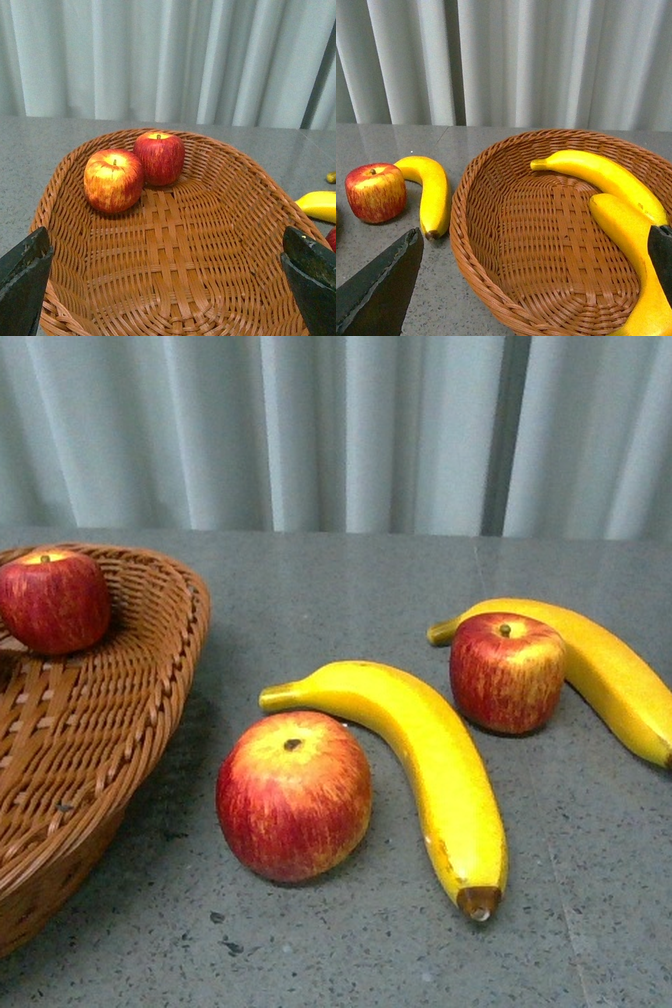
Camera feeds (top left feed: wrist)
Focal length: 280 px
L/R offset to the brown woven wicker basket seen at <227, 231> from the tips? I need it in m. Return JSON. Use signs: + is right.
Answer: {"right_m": 0.092}
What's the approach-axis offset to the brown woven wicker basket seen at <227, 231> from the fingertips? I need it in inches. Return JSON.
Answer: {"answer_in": 6.1}
